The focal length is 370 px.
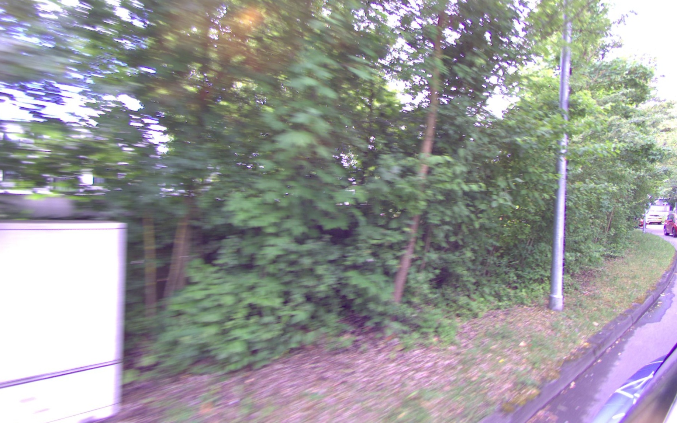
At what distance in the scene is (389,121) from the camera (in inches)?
153

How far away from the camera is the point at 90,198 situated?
271 cm

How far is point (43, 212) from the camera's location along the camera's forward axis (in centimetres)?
320

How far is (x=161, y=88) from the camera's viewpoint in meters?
2.73

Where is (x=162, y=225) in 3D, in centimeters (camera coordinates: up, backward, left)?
(-11, -315, 152)

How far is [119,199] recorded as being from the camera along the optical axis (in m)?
2.79

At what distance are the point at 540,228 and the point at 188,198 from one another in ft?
18.3

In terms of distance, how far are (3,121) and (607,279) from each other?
9174mm

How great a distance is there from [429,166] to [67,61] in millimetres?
3054

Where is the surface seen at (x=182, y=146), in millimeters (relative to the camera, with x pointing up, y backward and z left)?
(497, -2914, 1249)

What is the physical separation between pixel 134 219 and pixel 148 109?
2.93 ft

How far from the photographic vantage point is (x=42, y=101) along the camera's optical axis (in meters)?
2.03

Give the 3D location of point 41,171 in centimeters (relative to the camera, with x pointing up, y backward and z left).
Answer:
(29, -271, 222)

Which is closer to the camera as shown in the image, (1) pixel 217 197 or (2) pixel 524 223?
(1) pixel 217 197

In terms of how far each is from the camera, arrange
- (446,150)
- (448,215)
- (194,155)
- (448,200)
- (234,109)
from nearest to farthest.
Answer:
1. (194,155)
2. (234,109)
3. (446,150)
4. (448,215)
5. (448,200)

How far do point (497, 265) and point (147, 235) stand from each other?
5.14m

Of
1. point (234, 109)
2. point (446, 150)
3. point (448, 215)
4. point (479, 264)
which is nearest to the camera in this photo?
point (234, 109)

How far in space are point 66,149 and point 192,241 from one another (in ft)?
4.16

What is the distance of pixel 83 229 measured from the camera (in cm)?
217

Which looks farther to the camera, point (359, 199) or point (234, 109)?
point (234, 109)

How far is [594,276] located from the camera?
7875 millimetres

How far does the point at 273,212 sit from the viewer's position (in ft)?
9.65

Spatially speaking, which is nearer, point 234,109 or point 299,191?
point 299,191
